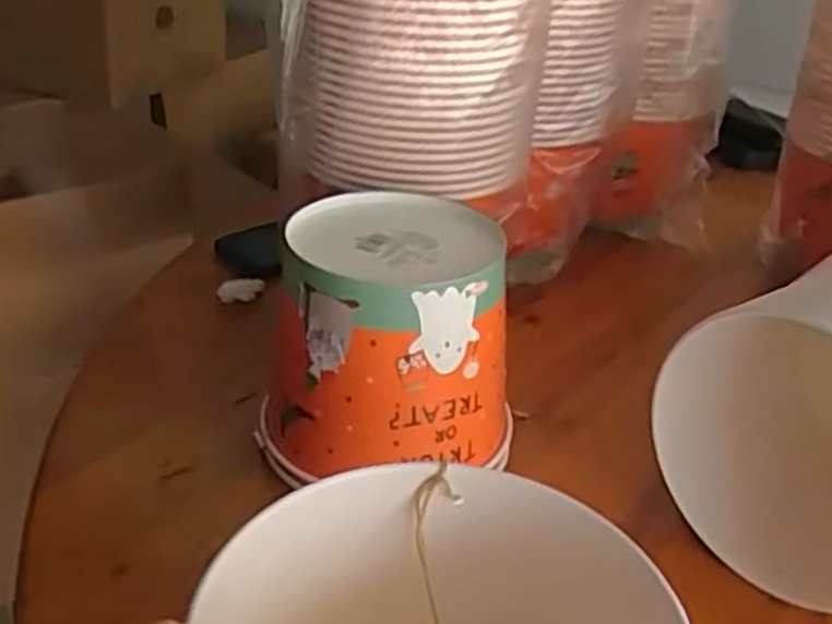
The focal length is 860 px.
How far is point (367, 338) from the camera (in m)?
0.464
